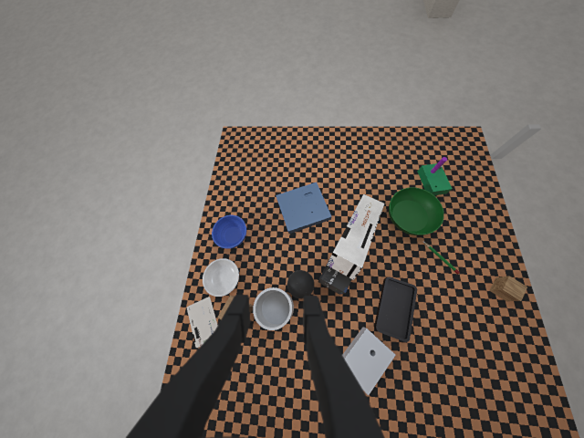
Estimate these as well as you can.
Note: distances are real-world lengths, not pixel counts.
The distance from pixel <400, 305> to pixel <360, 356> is 13.0 cm.
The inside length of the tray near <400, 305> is 10.1 cm.
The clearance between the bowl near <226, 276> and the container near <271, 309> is 6.1 cm.
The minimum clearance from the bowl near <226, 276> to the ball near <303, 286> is 10.8 cm.
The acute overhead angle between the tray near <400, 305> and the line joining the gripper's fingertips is 71°.
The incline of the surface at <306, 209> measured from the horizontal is 0°.
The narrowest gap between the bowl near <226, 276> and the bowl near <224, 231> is 2.3 cm.
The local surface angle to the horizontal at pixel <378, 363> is 0°.
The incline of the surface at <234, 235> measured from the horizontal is 0°.
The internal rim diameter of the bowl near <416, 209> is 11.1 cm.
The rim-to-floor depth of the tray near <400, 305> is 0.8 cm.
